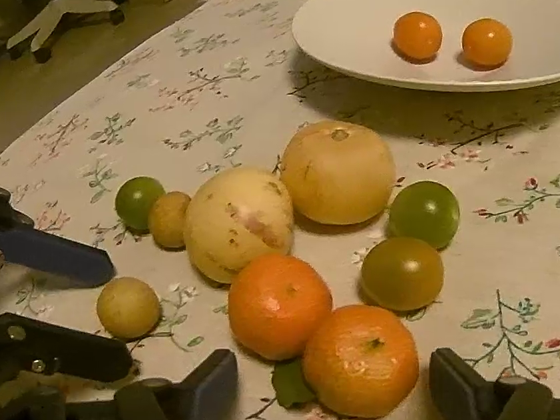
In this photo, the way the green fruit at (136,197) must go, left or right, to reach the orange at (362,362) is right.
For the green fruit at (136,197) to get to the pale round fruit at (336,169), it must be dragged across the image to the right.
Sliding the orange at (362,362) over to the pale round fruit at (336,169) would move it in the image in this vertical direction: up.
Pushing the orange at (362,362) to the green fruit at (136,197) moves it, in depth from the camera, farther
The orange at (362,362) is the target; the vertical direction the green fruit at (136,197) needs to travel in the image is down.
